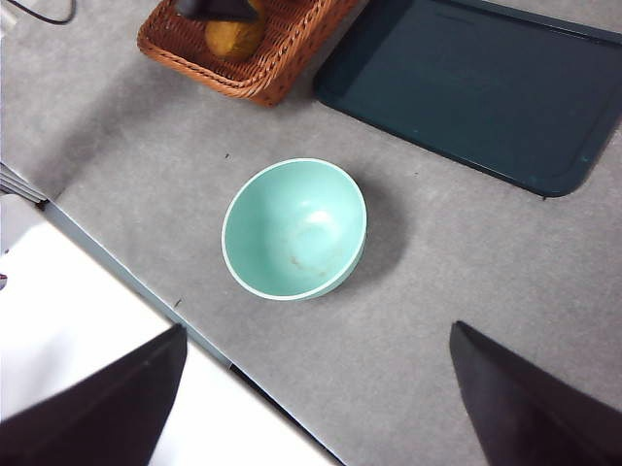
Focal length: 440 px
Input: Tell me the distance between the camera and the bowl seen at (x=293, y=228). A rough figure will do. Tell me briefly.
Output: Approximately 0.40m.
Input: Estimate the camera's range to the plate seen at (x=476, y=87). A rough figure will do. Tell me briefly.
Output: Around 0.40m.
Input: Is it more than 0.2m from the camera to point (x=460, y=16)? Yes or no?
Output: Yes.
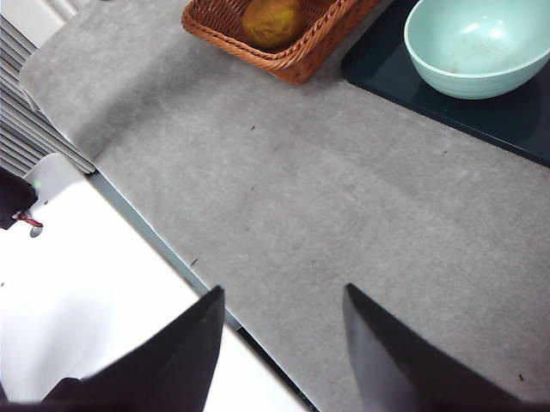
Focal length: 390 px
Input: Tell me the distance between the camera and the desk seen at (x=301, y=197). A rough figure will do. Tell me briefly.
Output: Approximately 0.36m.
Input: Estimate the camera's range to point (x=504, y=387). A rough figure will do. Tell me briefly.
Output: Around 0.25m.
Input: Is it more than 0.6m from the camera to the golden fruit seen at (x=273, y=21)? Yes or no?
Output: No.
